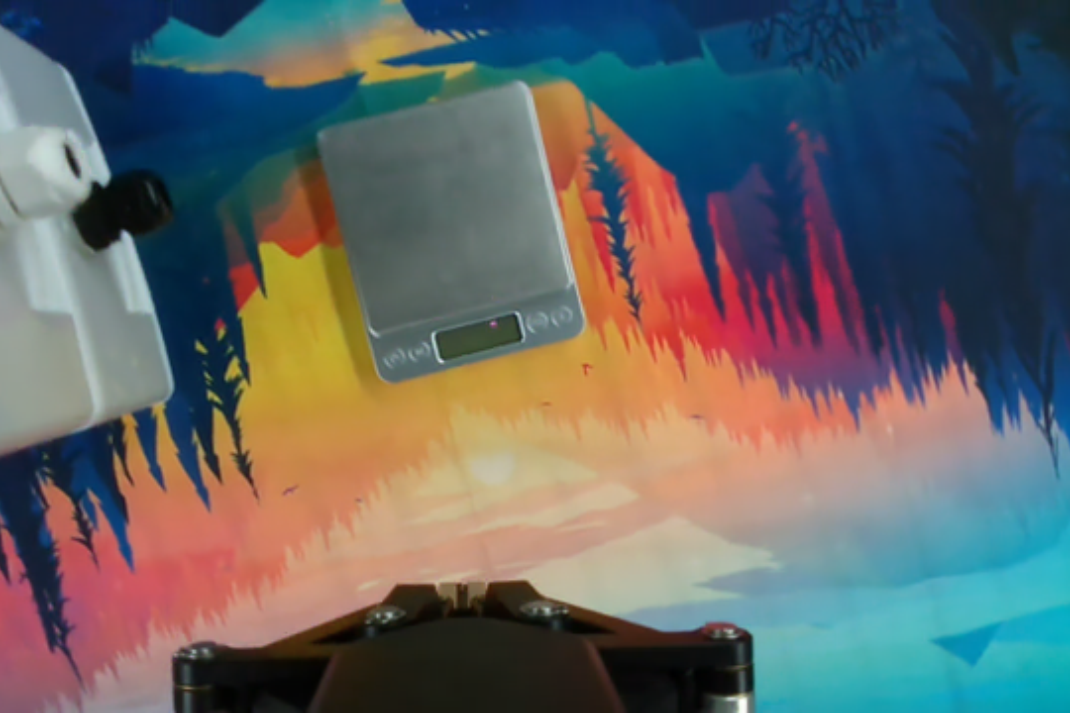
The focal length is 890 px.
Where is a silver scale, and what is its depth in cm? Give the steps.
Position in the image: (436, 169)
Opposite edges: (422, 107), (482, 360)
Span in the image = √((482 - 422)² + (360 - 107)²) = 260 px
Physical span ≈ 11.4 cm
Depth = focal length · physical span / span in the image = 890 · 11.4 / 260 = 39.0 cm
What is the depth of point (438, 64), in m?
0.401
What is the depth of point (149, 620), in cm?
41.3
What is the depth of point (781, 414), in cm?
41.5
